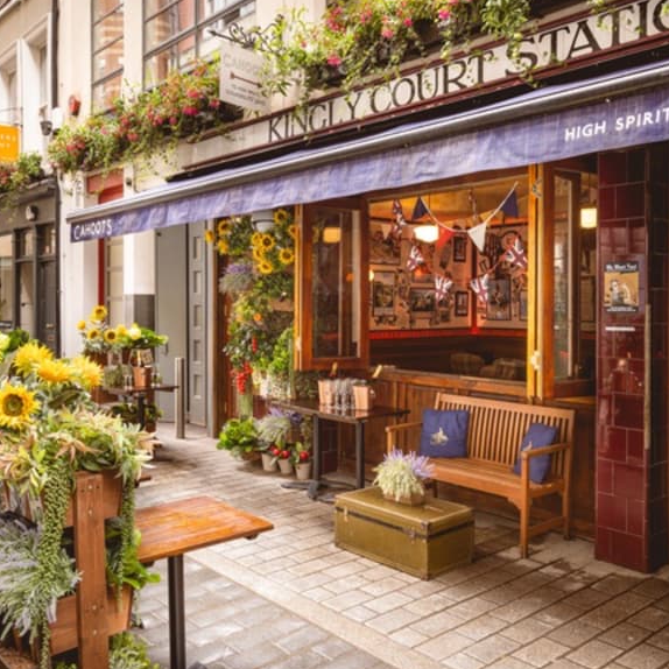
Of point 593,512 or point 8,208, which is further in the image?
point 8,208

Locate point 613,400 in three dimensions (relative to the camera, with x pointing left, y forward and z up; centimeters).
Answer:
(-196, 521, -46)

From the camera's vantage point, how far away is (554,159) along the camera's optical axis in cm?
404

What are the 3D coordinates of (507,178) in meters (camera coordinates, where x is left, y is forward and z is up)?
(-1.62, 6.92, 1.46)

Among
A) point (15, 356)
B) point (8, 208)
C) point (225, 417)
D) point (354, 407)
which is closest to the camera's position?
point (15, 356)

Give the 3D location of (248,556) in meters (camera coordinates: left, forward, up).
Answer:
(0.62, 5.47, -1.62)

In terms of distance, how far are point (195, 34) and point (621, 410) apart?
24.0 feet

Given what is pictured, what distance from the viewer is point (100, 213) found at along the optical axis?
8.45m

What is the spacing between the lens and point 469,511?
522 centimetres

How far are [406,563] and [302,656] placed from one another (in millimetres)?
1358

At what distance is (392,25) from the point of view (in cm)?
616

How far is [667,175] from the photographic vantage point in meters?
5.12

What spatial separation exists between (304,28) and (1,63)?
1063cm

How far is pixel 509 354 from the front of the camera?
1089 cm

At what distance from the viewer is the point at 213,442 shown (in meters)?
9.83

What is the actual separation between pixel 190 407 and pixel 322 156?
657 centimetres

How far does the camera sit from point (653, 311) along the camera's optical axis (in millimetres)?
5046

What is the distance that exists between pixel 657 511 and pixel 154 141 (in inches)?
285

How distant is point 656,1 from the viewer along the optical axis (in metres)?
4.57

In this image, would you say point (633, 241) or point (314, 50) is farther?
point (314, 50)

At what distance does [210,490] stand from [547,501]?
3217 mm

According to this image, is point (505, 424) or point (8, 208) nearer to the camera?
point (505, 424)

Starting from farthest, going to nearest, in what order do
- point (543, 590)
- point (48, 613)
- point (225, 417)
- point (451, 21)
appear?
point (225, 417), point (451, 21), point (543, 590), point (48, 613)
